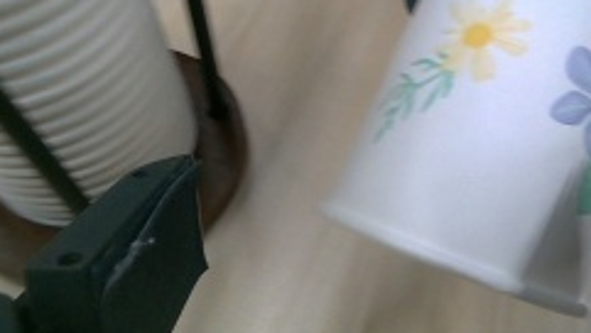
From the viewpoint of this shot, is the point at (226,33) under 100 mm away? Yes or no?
no

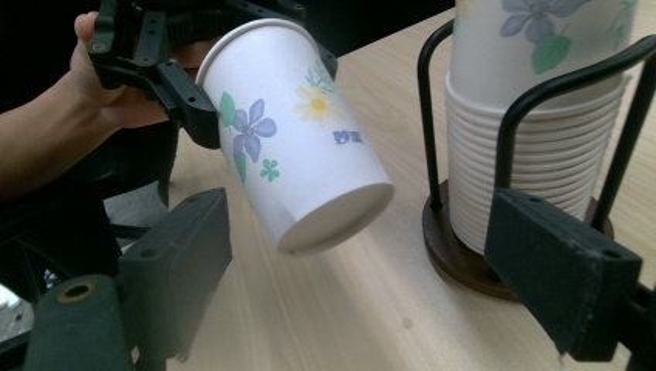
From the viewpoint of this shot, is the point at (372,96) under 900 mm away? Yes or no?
yes

